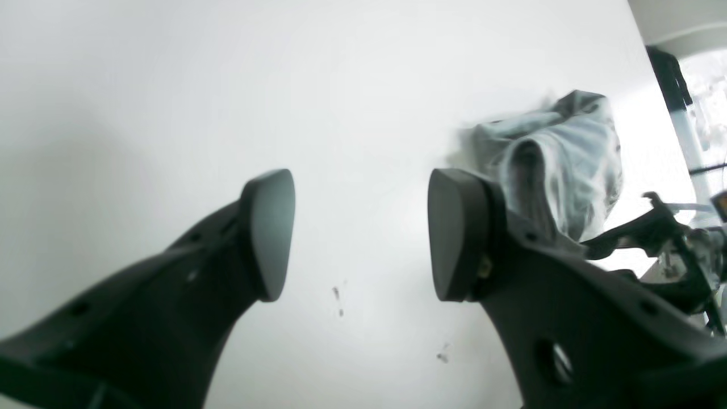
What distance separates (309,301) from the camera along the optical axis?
9.25 inches

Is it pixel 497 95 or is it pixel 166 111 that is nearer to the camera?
pixel 166 111

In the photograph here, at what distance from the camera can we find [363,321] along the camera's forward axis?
25.2 cm

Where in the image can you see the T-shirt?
(562,153)

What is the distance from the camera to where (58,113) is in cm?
18.3

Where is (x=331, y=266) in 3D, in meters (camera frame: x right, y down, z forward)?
(-0.029, 0.046, 0.243)

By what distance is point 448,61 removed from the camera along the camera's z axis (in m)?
0.349

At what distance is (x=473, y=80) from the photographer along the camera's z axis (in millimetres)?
364

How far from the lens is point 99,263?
0.182 meters

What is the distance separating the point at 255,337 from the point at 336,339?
0.061 meters

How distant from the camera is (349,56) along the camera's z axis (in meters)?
0.287

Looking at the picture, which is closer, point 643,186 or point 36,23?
point 36,23

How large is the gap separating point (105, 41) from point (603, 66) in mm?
691

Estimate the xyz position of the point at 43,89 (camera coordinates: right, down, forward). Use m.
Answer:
(-0.195, -0.071, 0.181)

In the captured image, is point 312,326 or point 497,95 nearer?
point 312,326

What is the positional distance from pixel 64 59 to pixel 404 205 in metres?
0.260

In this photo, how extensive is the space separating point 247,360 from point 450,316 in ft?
0.590

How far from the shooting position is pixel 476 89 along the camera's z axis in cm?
36.3
